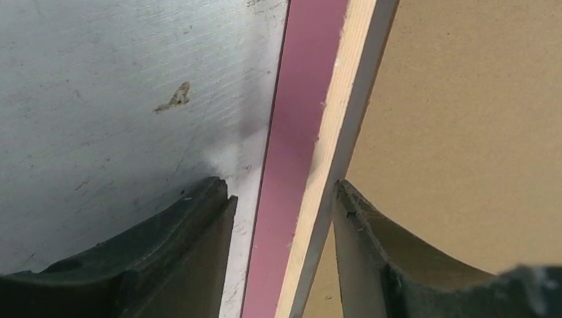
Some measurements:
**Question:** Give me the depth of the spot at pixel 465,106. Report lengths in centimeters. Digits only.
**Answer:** 17.7

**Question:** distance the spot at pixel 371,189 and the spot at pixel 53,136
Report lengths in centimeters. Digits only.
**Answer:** 13.3

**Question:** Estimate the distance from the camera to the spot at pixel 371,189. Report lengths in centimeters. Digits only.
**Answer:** 19.0

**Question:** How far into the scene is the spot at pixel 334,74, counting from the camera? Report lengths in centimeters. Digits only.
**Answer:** 12.7

